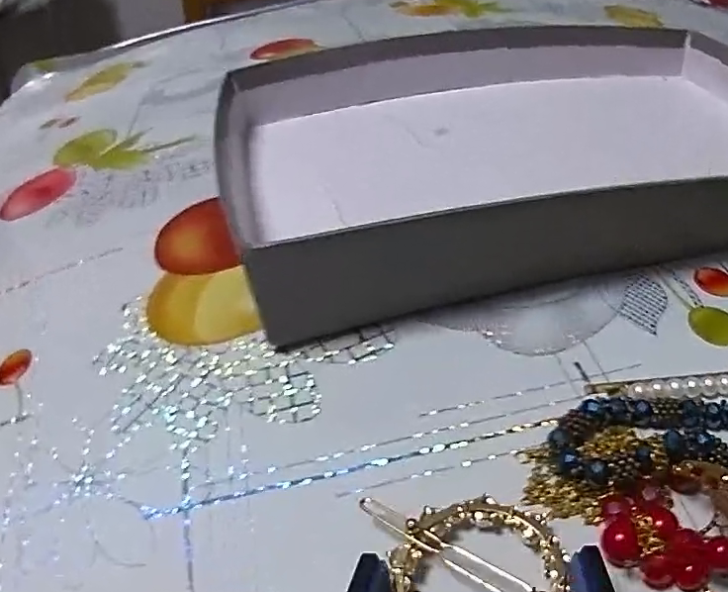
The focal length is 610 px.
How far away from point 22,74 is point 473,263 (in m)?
0.585

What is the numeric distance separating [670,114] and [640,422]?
23.5 centimetres

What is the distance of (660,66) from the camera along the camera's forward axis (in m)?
0.353

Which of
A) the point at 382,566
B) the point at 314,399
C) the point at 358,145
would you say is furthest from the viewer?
the point at 358,145

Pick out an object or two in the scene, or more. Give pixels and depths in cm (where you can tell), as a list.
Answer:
- blue beaded bracelet (682, 425)
- shallow grey tray (562, 252): 18.6 cm

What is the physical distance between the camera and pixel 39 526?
0.146m

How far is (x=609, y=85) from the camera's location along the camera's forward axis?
1.120 feet

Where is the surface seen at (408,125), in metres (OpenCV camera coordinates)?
(0.020, -0.088, 0.305)

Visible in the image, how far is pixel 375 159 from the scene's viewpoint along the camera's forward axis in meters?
0.275

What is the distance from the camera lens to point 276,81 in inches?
12.49

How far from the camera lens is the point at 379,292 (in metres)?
0.180

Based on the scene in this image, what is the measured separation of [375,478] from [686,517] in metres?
0.078

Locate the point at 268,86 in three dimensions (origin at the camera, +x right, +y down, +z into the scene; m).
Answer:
(-0.055, -0.115, 0.318)

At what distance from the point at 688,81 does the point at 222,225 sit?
0.310 metres

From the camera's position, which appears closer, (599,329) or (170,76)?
(599,329)

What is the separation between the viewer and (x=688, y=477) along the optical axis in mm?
128

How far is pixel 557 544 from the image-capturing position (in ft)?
0.405

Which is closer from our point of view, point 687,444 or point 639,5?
point 687,444
